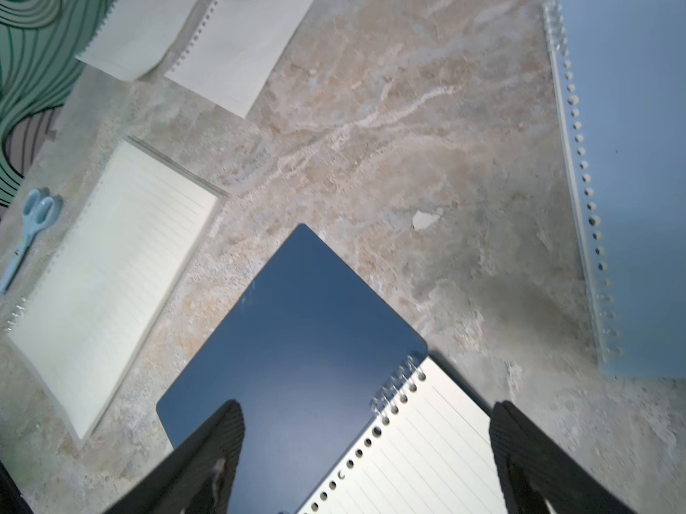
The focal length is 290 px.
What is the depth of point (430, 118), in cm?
24.7
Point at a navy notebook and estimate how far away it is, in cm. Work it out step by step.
Pixel: (301, 354)
Opposite edges: (217, 327), (353, 440)
Size in the image = √((353 − 217)² + (440 − 327)²) = 177 px
Physical size ≈ 14.8 cm
Depth = focal length × physical size / size in the image = 290 × 14.8 / 177 = 24.2 cm
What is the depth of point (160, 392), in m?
0.267
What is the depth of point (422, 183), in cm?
23.6
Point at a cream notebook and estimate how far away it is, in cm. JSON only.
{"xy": [104, 286], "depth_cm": 31.4}
